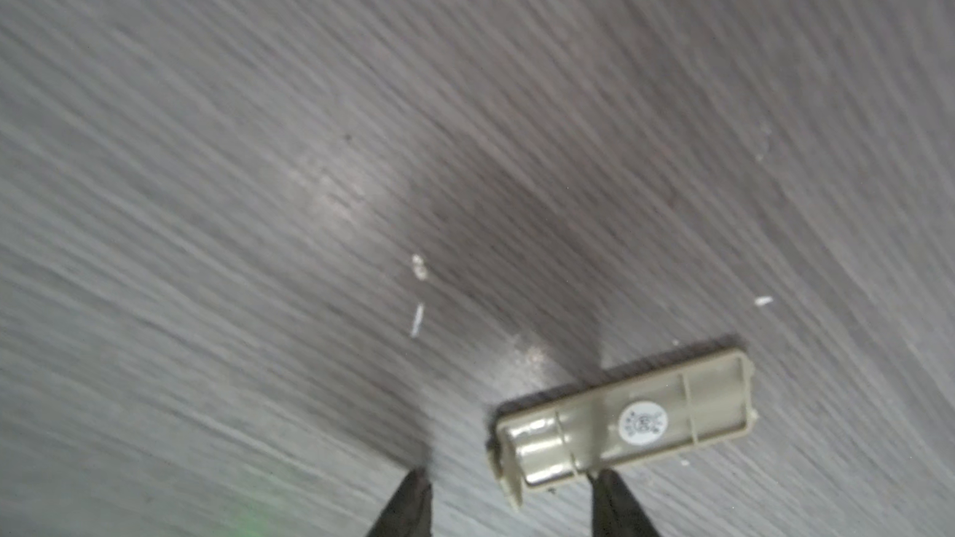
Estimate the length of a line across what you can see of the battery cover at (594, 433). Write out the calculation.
Actual size ≈ 6.3 cm
Endpoints: (491, 467), (750, 384)
Size in the image = sqrt((750 - 491)^2 + (467 - 384)^2) = 272 px
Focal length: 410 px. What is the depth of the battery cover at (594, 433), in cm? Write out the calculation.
Distance from the camera = focal length * actual size / size in the image = 410 * 6.3 / 272 = 9.5 cm
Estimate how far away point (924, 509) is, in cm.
11.9
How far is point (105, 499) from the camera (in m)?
0.100
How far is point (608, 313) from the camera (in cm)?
8.3
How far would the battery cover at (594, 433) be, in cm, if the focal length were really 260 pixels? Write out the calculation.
Distance from the camera = focal length * actual size / size in the image = 260 * 6.3 / 272 = 6.0 cm
